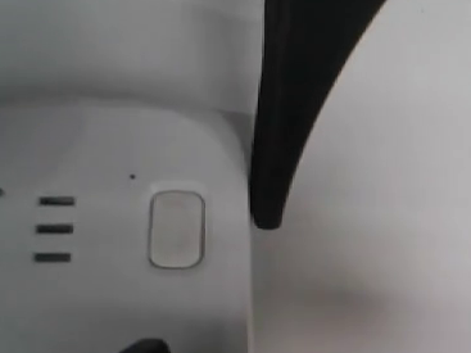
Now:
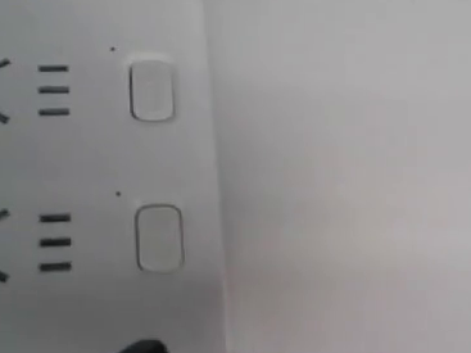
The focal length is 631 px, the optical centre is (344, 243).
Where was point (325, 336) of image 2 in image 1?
out of view
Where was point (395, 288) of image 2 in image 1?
out of view
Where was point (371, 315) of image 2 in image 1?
out of view
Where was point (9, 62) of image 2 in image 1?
out of view
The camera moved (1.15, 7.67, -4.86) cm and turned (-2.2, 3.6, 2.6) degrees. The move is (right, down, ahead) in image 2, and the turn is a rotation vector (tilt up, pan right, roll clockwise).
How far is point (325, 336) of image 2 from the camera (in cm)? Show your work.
In image 1: out of view, so can't triangulate
Estimated depth: about 20.2 cm
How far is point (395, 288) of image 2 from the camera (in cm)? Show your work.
In image 1: out of view, so can't triangulate
Estimated depth: about 21.0 cm
